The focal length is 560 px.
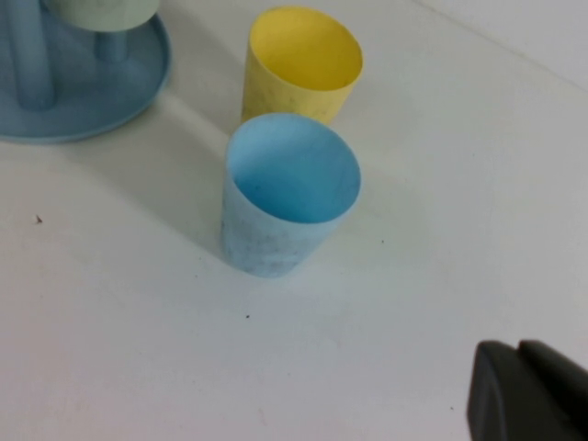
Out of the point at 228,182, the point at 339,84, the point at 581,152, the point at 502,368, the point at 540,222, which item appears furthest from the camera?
the point at 581,152

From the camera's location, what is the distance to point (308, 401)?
0.325 m

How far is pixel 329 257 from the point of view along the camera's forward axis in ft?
1.243

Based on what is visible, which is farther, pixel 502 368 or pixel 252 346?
pixel 252 346

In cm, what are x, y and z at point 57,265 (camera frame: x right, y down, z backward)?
(-13.8, 1.9, -33.0)

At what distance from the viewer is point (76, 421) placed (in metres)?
0.290

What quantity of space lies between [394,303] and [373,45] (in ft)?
0.836

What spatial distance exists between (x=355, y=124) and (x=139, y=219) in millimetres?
192

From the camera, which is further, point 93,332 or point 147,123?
point 147,123

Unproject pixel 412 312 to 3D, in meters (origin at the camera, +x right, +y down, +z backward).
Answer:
(0.081, 0.054, -0.373)

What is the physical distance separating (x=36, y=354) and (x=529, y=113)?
44.5cm

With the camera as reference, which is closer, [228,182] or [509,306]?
[228,182]

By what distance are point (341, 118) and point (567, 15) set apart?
0.240 m

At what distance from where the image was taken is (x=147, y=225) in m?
0.357

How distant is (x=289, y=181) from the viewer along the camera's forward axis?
1.167ft

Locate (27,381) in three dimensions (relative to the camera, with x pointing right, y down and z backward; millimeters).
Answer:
(-138, 78, -294)

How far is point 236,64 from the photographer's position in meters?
0.453

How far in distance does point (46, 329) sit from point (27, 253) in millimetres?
50

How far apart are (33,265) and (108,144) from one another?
100 millimetres

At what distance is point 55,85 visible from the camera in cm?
39.6

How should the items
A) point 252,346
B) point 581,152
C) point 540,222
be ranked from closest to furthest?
point 252,346 → point 540,222 → point 581,152

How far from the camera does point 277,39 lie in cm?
38.0

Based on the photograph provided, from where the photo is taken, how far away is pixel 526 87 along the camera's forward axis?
1.733ft
